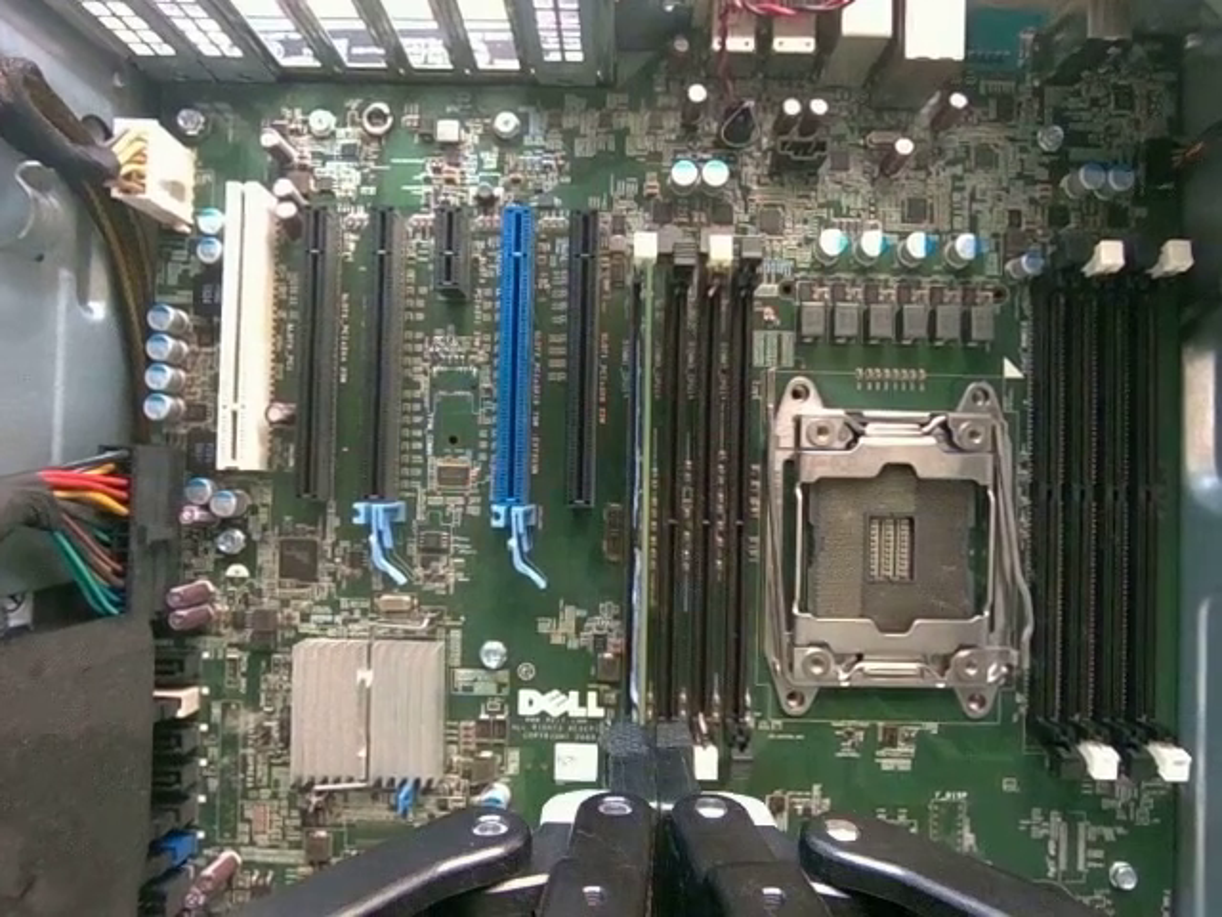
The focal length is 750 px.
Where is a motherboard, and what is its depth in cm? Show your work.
Pixel: (673, 400)
Edge pixels: (187, 459), (1174, 464)
Apparent size = sqrt((1174 - 187)^2 + (464 - 459)^2) = 987 px
Actual size ≈ 30.7 cm
Distance from the camera = focal length * actual size / apparent size = 750 * 30.7 / 987 = 23.3 cm
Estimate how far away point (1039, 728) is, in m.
0.225
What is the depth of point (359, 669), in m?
0.223
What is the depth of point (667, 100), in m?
0.236
